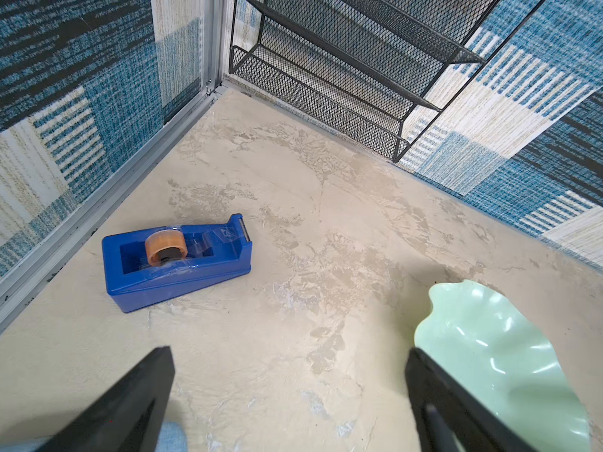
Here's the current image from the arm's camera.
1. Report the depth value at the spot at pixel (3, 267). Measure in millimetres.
280 mm.
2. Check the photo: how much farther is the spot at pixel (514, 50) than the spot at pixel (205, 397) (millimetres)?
153 mm.
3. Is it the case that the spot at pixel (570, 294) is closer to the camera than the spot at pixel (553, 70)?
Nope.
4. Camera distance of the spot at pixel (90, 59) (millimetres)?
279 mm.
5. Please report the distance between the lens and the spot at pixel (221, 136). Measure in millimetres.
449 mm.
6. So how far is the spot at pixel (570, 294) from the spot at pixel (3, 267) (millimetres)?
938 mm.
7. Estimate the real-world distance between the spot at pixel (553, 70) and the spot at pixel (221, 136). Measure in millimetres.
554 mm.
